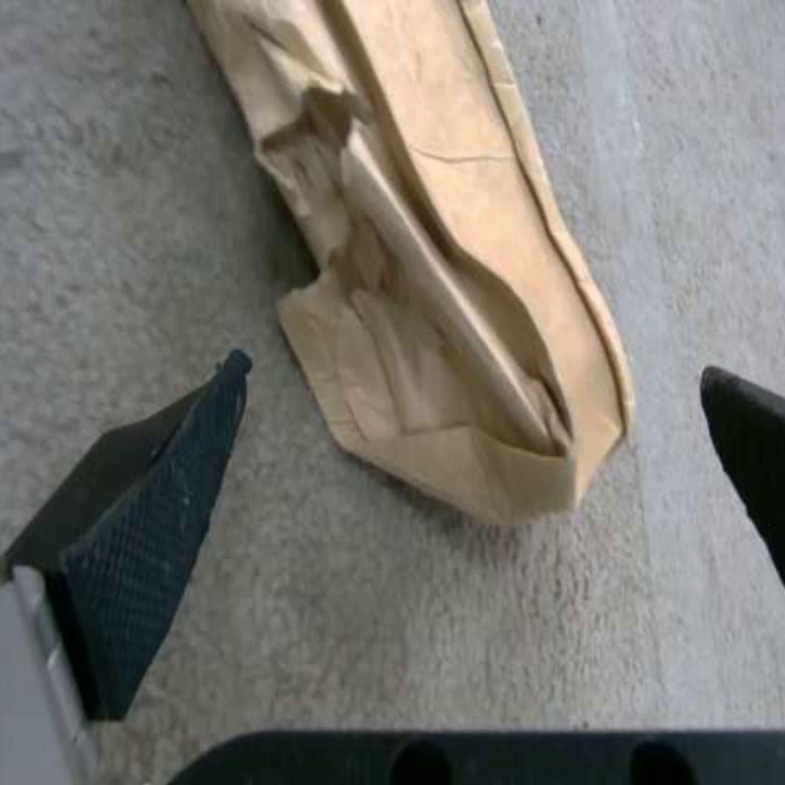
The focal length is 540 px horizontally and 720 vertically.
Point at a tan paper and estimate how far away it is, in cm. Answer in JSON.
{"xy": [455, 342], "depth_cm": 12.6}
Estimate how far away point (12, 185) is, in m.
0.115
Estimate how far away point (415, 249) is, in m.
0.116
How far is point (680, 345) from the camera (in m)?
0.288
